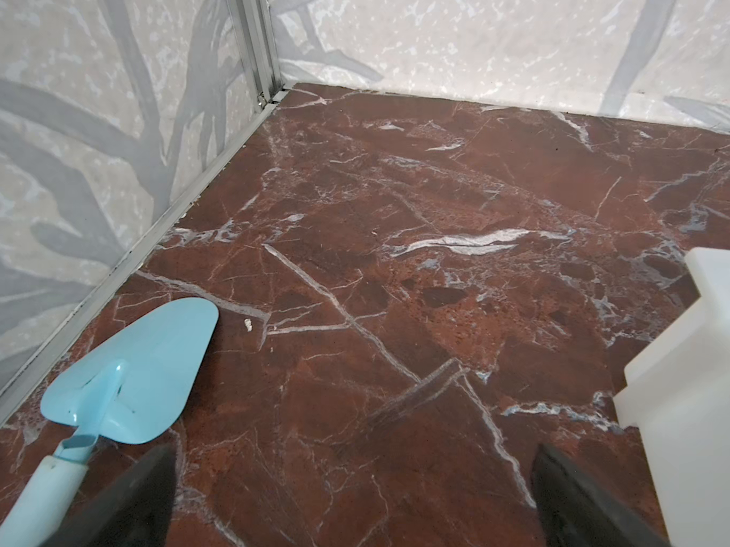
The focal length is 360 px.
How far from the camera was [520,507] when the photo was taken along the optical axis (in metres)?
0.161

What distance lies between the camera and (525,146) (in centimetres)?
32.0

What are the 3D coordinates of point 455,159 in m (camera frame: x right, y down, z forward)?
(0.079, -0.093, 0.312)

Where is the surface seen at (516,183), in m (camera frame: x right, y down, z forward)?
(0.122, -0.068, 0.291)

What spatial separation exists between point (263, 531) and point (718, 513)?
6.62 inches

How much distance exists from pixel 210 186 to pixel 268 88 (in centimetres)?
20.0

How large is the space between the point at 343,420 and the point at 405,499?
1.69 inches

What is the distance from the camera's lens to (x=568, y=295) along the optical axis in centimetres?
22.7

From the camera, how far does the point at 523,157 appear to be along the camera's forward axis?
0.311m

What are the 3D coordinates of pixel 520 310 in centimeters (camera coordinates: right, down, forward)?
(9.4, 2.0, 22.1)

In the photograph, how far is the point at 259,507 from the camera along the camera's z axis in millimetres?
162

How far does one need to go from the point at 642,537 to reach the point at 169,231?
293mm

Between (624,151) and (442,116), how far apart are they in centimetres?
15.9

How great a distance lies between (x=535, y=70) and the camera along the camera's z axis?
0.371m

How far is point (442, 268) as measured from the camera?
241 mm

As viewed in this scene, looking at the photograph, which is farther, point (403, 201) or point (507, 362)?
point (403, 201)

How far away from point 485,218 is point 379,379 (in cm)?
14.2

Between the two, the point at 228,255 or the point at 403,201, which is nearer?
the point at 228,255

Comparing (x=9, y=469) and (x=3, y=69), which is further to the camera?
(x=3, y=69)

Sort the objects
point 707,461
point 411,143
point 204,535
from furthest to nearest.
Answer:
1. point 411,143
2. point 204,535
3. point 707,461

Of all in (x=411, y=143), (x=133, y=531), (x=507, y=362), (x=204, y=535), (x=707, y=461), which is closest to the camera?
(x=133, y=531)

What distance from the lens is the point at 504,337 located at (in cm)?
21.0

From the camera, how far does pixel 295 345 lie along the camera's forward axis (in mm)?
210
